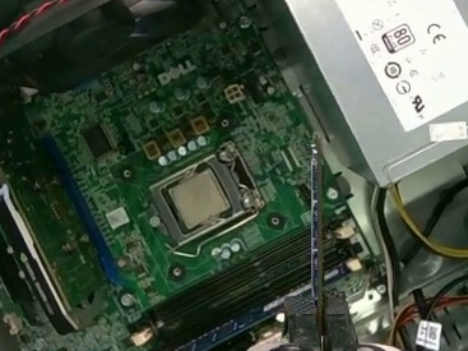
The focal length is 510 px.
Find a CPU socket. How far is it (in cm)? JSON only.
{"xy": [211, 197], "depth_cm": 33.9}
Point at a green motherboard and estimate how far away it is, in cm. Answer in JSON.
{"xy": [149, 185], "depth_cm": 34.3}
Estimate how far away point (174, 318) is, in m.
0.336
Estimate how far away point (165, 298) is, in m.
0.341
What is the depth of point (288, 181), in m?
0.346
